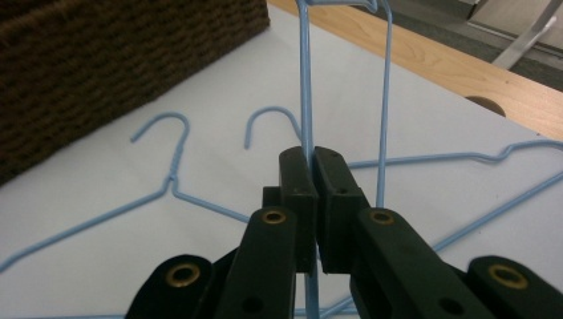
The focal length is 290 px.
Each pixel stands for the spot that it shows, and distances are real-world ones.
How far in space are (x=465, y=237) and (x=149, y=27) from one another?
0.337 meters

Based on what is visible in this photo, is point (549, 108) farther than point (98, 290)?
Yes

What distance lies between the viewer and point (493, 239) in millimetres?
218

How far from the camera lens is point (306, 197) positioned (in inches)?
3.10

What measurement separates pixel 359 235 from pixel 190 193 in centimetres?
21.6

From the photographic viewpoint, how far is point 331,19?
1.408 ft

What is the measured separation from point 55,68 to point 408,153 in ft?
1.065

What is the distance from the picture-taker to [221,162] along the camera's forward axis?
0.277m

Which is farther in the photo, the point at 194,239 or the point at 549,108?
the point at 549,108

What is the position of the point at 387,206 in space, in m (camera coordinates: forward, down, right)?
(0.239, 0.039, 0.088)

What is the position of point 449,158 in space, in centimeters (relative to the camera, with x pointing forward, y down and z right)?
(26.0, 0.0, 15.3)

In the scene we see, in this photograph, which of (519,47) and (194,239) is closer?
(194,239)

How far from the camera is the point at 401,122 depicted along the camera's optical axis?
287 mm

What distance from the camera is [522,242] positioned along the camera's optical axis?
0.705 feet

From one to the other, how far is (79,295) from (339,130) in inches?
10.19

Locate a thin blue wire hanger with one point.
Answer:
[304, 85]

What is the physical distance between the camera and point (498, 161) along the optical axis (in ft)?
0.836

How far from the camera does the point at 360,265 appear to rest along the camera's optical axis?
0.236ft
